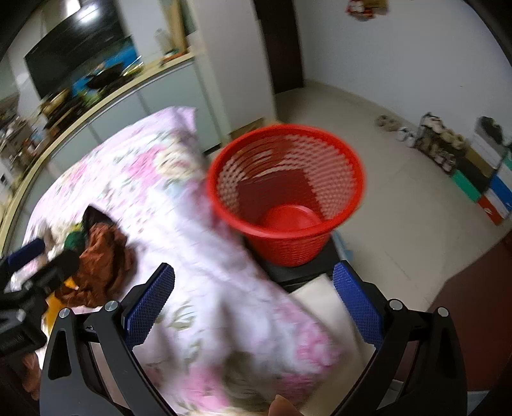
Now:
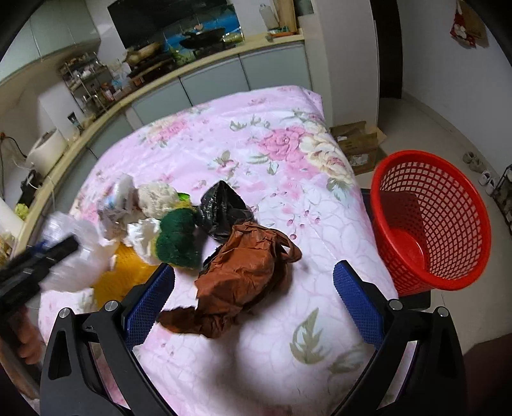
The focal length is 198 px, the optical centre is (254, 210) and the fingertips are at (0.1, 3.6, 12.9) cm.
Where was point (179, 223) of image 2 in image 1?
[72, 241]
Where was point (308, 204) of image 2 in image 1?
[149, 203]
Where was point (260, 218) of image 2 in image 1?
[121, 225]
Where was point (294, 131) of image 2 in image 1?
[152, 151]
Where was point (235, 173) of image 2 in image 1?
[112, 198]
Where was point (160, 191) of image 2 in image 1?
[63, 224]
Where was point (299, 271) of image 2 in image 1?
[140, 253]
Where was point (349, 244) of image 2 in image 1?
[172, 224]
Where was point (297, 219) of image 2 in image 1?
[143, 217]
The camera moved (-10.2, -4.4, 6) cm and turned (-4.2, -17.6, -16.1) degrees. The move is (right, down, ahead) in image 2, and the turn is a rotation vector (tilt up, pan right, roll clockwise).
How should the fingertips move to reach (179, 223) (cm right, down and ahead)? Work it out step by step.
Match in image 1: (72, 241)
Lens distortion: too large to triangulate
Estimated depth ~ 17.2 cm
Right of the camera ~ -6.9 cm
Down from the camera ~ 1.2 cm
Offset = (right, down, depth) - fingertips = (-6.9, 1.2, 17.2) - (0.1, 3.6, 12.9) = (-7.0, -2.4, 4.3) cm
Between the fingers? no
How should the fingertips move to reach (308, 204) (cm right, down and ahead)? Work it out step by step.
Match in image 1: (149, 203)
Lens distortion: too large to triangulate
Estimated depth ~ 18.8 cm
Right of the camera ~ 5.4 cm
Down from the camera ~ -0.6 cm
Offset = (right, down, depth) - fingertips = (5.4, -0.6, 18.8) - (0.1, 3.6, 12.9) = (5.3, -4.2, 5.9) cm
Between the fingers? no
